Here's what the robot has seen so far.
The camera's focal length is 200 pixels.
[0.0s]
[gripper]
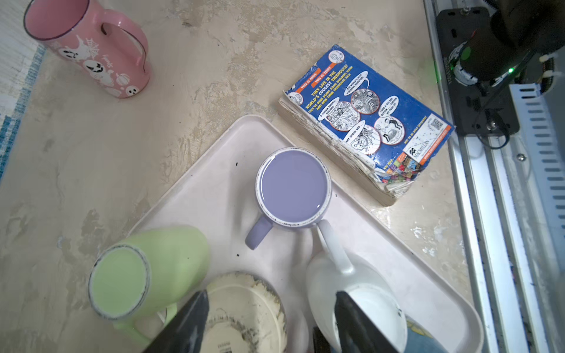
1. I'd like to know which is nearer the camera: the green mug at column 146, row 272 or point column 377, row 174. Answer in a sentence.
Looking at the green mug at column 146, row 272 and point column 377, row 174, what sits nearer the lens is the green mug at column 146, row 272.
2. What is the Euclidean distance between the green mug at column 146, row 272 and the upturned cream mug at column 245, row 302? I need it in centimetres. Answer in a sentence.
The distance of the green mug at column 146, row 272 from the upturned cream mug at column 245, row 302 is about 8.9 centimetres.
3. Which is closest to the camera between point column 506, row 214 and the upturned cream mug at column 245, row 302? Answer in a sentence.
Looking at point column 506, row 214 and the upturned cream mug at column 245, row 302, what sits nearer the lens is the upturned cream mug at column 245, row 302.
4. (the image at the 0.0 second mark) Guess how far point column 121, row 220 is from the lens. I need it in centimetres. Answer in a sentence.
Relative to the camera, point column 121, row 220 sits at a depth of 29.5 centimetres.
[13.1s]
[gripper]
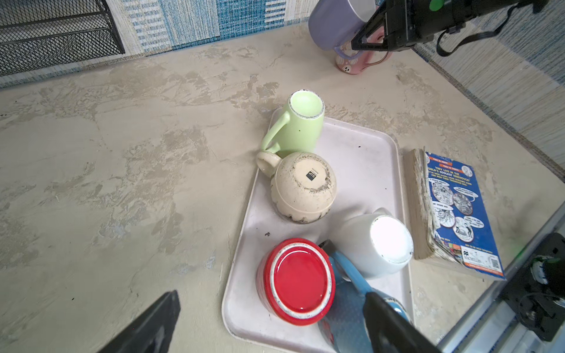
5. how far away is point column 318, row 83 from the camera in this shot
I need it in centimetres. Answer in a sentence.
Along the camera's viewing axis, point column 318, row 83 is 49.2 centimetres out.
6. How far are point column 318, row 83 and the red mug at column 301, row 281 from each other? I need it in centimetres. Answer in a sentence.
Measured point to point, point column 318, row 83 and the red mug at column 301, row 281 are 42.7 centimetres apart.
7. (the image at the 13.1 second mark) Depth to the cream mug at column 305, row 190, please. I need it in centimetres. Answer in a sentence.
The distance between the camera and the cream mug at column 305, row 190 comes out to 25.9 centimetres.
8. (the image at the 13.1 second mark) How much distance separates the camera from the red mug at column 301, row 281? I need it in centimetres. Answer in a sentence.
The estimated depth of the red mug at column 301, row 281 from the camera is 21.7 centimetres.
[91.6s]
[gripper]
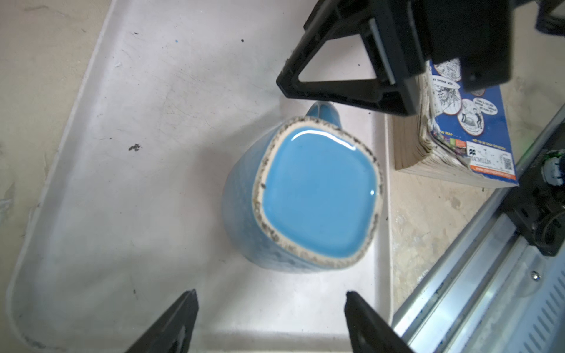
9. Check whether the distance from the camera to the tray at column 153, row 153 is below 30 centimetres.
yes
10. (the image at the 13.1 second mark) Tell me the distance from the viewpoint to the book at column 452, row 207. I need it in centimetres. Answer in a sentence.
Measured from the camera, the book at column 452, row 207 is 34.5 centimetres away.
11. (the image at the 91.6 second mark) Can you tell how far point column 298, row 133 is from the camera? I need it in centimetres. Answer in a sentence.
Point column 298, row 133 lies at roughly 8.4 centimetres from the camera.
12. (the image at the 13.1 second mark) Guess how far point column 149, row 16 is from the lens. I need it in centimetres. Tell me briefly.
Point column 149, row 16 is at a depth of 44.0 centimetres.
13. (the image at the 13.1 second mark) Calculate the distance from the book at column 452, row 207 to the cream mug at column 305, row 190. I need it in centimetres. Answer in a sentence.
Measured point to point, the book at column 452, row 207 and the cream mug at column 305, row 190 are 28.8 centimetres apart.
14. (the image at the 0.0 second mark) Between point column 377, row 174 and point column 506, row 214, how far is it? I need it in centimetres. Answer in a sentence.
Measured in 3D, the distance from point column 506, row 214 to point column 377, row 174 is 17.2 centimetres.
